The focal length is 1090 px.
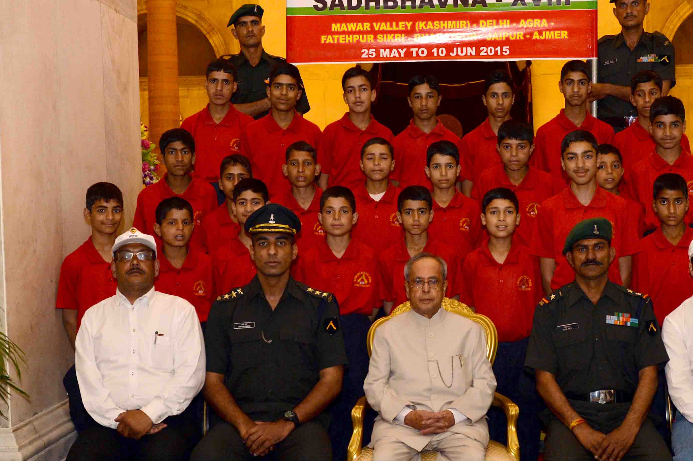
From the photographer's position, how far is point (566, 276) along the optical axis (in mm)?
5695

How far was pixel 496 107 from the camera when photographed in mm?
6665

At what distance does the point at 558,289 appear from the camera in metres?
5.23

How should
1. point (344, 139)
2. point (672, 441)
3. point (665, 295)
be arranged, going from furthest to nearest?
1. point (344, 139)
2. point (665, 295)
3. point (672, 441)

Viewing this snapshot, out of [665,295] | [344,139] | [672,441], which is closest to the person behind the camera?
[672,441]

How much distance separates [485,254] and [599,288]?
76cm

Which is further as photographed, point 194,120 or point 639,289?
point 194,120

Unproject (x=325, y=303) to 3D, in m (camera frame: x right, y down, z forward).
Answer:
(-0.10, 0.34, 5.16)

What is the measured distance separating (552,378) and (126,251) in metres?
2.03

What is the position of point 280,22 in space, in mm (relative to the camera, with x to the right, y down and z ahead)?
(-915, -2919, 15311)

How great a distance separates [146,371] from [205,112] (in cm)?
279

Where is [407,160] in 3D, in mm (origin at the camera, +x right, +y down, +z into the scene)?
(381, -437, 6771)

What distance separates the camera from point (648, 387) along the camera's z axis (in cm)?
483

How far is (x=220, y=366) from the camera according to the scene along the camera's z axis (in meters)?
5.03

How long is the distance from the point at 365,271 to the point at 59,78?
1.86m

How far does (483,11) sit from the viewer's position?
711cm

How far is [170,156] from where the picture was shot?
20.6 ft

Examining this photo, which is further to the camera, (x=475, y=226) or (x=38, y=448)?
(x=475, y=226)

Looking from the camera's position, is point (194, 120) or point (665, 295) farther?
point (194, 120)

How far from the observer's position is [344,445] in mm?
5415

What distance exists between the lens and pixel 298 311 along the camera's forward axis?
510 cm

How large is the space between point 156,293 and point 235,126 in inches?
92.5

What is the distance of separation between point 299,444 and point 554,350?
4.07ft
